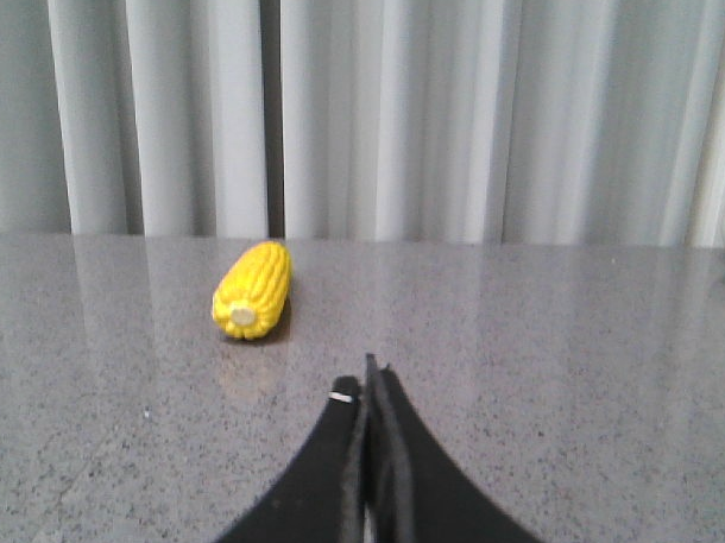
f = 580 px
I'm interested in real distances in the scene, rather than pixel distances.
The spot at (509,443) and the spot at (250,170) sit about 491 mm from each other.
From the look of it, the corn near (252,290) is 427 mm from the camera.
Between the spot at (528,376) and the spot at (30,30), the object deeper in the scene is the spot at (30,30).
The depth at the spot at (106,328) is 451 mm.
